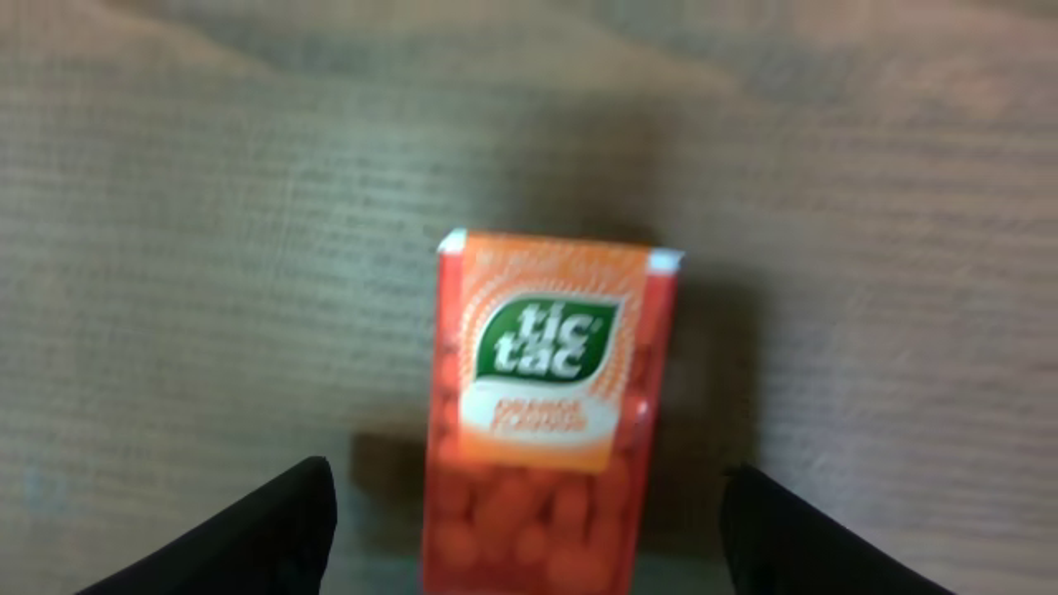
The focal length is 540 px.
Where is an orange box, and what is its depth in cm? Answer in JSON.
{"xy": [552, 304], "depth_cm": 8.2}
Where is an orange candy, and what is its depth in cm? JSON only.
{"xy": [453, 536], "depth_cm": 8.7}
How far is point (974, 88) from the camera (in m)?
0.09
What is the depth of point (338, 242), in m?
0.10
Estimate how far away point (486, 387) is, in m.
0.08
